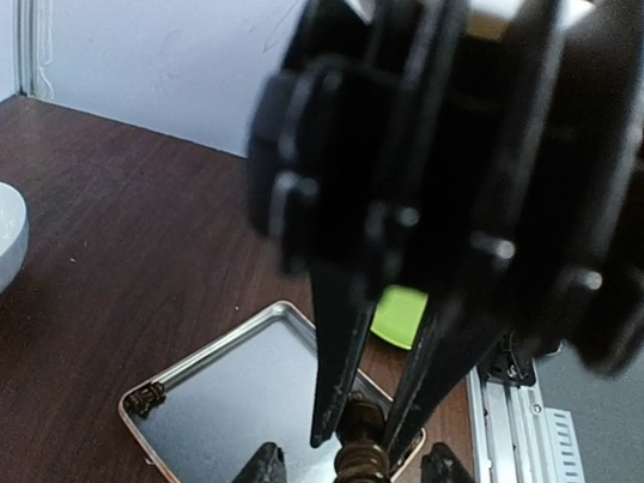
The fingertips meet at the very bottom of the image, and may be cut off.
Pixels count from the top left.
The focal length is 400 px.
the metal tray at <237, 396> approach depth from the fingertips: 15 centimetres
end effector lateral offset to the white bowl at <2, 249>: left by 25 centimetres
the metal tray at <237, 396> side relative to gripper (left/right): left
the white bowl at <2, 249> forward separation from fingertips along the gripper's axis: 13 centimetres
